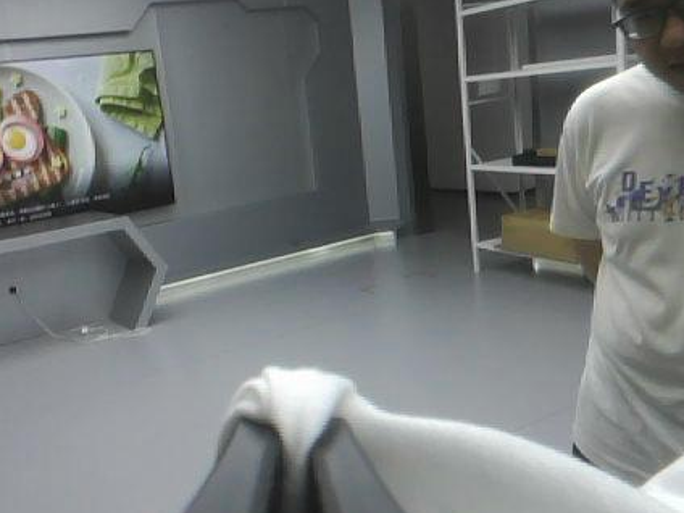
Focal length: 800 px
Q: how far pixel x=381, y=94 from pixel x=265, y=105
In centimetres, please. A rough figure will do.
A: ~70 cm
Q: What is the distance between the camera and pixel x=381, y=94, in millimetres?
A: ~4650 mm
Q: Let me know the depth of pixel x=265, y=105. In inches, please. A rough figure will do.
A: ~174 in
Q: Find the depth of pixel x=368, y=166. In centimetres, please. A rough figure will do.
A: ~480 cm
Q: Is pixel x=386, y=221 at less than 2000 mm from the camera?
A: no
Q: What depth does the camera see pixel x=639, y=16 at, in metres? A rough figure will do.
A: ~0.83 m
